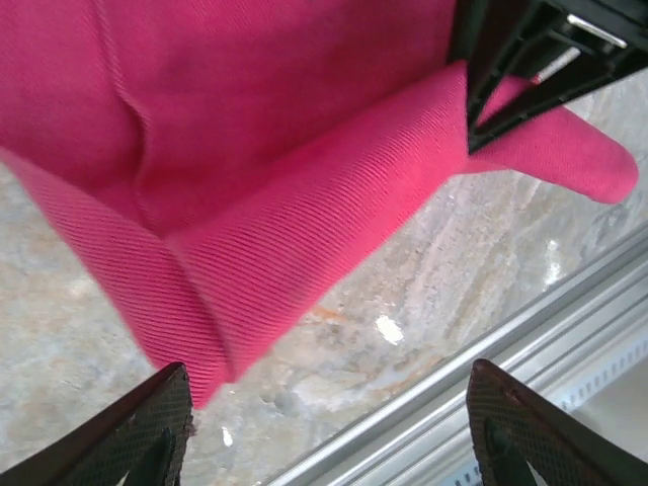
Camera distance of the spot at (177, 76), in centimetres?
16.4 cm
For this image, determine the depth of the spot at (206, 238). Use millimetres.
122 mm
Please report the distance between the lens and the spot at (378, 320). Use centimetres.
25.9 cm
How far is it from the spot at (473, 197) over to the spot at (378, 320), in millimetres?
99 mm
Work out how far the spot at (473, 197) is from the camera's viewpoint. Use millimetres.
250 mm
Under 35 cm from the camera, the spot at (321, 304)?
yes
